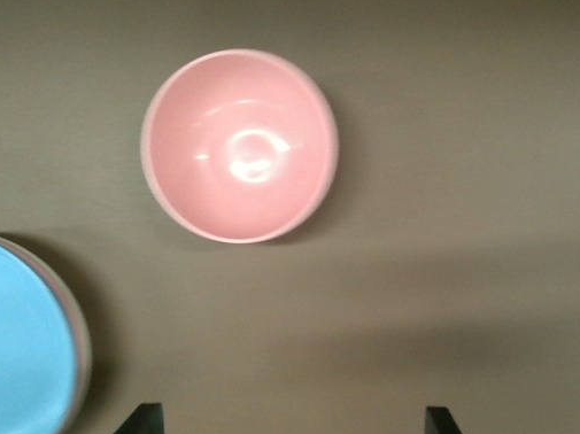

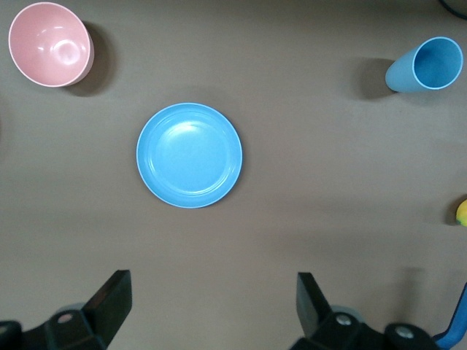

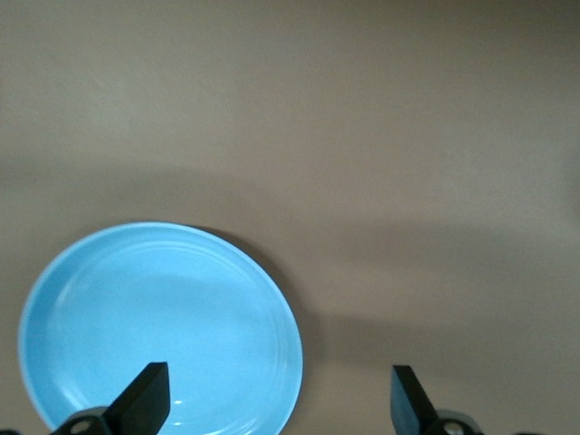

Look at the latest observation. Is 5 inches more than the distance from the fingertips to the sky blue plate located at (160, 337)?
No
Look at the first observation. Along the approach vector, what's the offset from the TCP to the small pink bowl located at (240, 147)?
8.2 inches
